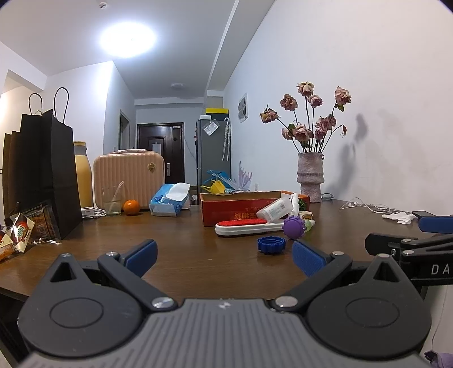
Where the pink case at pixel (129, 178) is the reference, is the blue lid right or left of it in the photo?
right

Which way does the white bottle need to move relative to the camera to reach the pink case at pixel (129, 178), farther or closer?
farther

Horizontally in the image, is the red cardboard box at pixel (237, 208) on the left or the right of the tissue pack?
right

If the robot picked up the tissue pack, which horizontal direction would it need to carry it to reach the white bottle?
right

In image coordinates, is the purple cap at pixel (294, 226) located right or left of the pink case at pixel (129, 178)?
right

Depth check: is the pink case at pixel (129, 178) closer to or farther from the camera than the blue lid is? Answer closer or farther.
farther

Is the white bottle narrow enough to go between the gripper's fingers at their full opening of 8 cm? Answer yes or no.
yes

